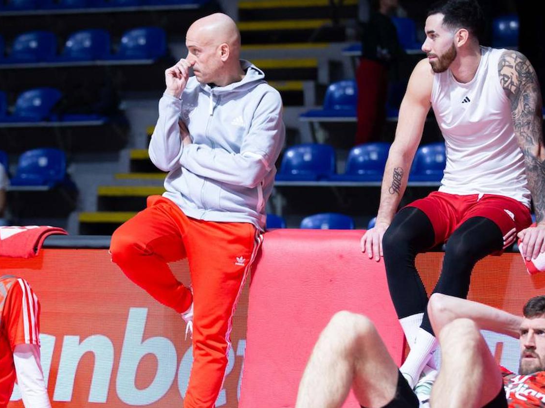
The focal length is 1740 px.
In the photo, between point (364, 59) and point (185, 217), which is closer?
point (185, 217)

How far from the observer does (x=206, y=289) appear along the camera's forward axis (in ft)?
23.9

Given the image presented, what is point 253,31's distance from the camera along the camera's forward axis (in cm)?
1802

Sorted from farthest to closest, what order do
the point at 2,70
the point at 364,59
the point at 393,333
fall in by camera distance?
the point at 2,70 → the point at 364,59 → the point at 393,333

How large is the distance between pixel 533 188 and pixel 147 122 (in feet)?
33.5

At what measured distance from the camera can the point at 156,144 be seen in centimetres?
756

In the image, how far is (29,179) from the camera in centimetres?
1582

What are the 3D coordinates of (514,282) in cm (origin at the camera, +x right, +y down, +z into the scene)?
(102, 33, 734)

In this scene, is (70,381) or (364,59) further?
(364,59)

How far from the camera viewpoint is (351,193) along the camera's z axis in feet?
48.2

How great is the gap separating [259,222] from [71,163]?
9919 mm

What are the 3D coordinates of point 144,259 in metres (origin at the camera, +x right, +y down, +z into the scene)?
(-0.54, 0.24, 7.35)

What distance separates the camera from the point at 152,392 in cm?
805

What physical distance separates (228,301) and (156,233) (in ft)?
1.41

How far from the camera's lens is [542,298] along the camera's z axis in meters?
6.29

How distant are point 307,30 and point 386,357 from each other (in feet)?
42.3

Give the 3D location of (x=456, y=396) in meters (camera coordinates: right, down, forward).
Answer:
(0.50, 0.53, 4.74)

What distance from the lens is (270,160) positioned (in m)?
7.47

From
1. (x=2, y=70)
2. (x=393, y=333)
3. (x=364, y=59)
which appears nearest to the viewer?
(x=393, y=333)

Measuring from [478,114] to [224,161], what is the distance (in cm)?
110

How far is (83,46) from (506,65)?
36.9ft

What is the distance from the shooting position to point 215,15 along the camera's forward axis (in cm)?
791

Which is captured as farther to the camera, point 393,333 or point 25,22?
point 25,22
